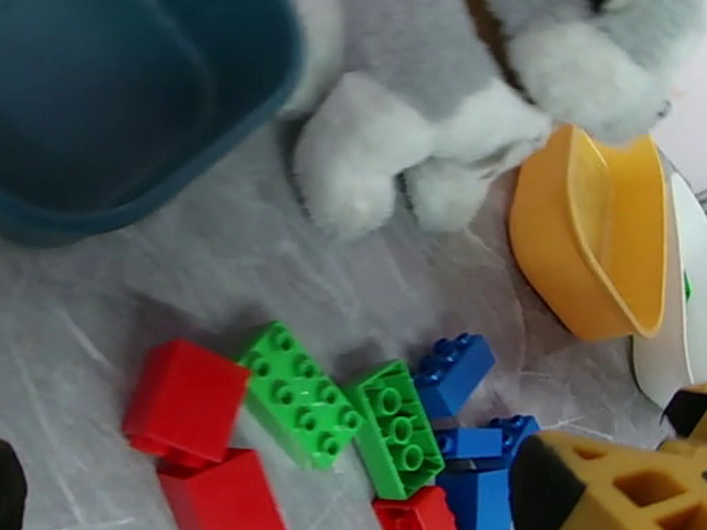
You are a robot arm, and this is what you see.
<question>Hey, if someone wanted to slide the dark teal container located at <78, 37> so it lines up with the gripper, would they push it right or left in the photo?
(1) left
(2) right</question>
<answer>2</answer>
<question>Horizontally in the image, which side of the gripper is the red lego located at <224, 506> on?
(1) left
(2) right</question>
<answer>1</answer>
<question>Select right or left: where is the dark teal container located at <78, 37> relative to the green lego located at <307, 414> in the photo?
(1) right
(2) left</question>
<answer>2</answer>
